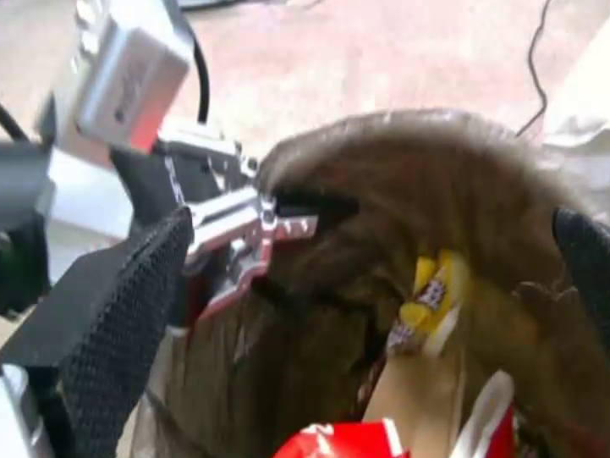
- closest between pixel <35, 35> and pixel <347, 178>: pixel <347, 178>
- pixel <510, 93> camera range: 106.1 cm
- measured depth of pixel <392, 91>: 114.6 cm
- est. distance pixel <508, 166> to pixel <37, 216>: 19.2 cm
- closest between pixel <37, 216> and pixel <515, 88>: pixel <37, 216>
